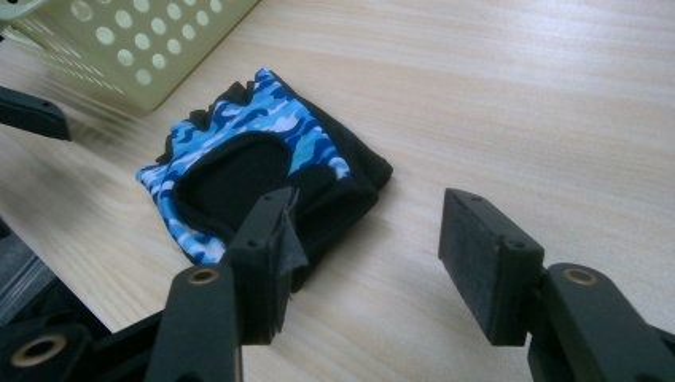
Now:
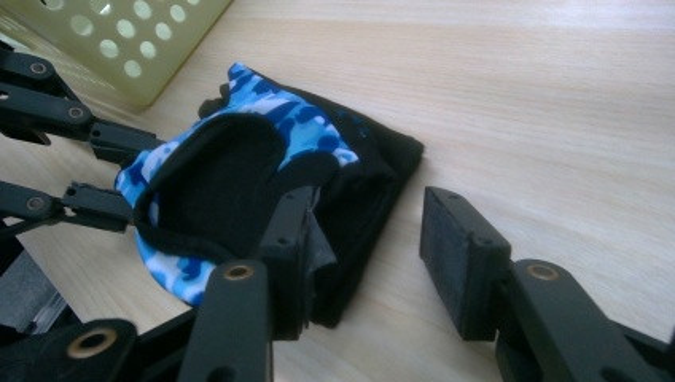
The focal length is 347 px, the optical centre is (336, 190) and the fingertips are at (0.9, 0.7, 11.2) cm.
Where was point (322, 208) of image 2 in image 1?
[312, 209]
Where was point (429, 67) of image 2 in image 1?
[407, 101]
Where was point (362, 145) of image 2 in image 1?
[350, 158]
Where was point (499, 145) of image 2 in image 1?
[458, 166]
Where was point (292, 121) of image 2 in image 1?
[295, 134]
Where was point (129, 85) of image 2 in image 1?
[138, 91]
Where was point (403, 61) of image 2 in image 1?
[387, 94]
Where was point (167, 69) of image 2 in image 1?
[173, 80]
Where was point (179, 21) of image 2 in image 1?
[188, 38]
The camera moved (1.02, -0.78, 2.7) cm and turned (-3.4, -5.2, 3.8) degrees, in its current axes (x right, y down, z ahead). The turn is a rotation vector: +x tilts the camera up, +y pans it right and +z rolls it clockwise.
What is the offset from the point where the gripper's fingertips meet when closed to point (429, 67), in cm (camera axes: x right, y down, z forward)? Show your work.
Same point in image 1: (407, 101)
Lens distortion: small
With the camera's turn undone = (407, 101) rotated by (3.4, 5.2, -3.8) degrees = (435, 71)
Parallax in x = 435 − 429 = 6 px, too small to triangulate
Depth by eye ≈ 14.5 cm
Right of the camera = (x − centre x) × depth / focal length = (429 − 336) × 14.5 / 347 = 3.9 cm
Down from the camera = (y − centre y) × depth / focal length = (67 − 190) × 14.5 / 347 = -5.1 cm
From the fingertips = (right, down, depth) − fingertips = (3.9, -5.1, 14.5) − (0.9, 0.7, 11.2) = (3.0, -5.8, 3.3) cm
Between the fingers? no
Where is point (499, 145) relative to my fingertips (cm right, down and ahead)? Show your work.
Same point in image 1: (458, 166)
Lens distortion: small
With the camera's turn undone = (458, 166) rotated by (3.4, 5.2, -3.8) degrees = (493, 134)
Parallax in y = 134 − 145 = -11 px
Pixels from centre = 134 − 190 = -56 px
Depth = (focal length × move down − pixels from centre × move ahead) / parallax = (347 × (-0.78) − (-56) × 2.7) / (-11) = (-270.66 − (-151.2)) / (-11) = -119.46 / (-11) = 10.9 cm
Right of the camera = (x − centre x) × depth / focal length = (499 − 336) × 10.9 / 347 = 5.1 cm
Down from the camera = (y − centre y) × depth / focal length = (145 − 190) × 10.9 / 347 = -1.4 cm
From the fingertips = (right, down, depth) − fingertips = (5.1, -1.4, 10.9) − (0.9, 0.7, 11.2) = (4.2, -2.1, -0.3) cm
Between the fingers? no
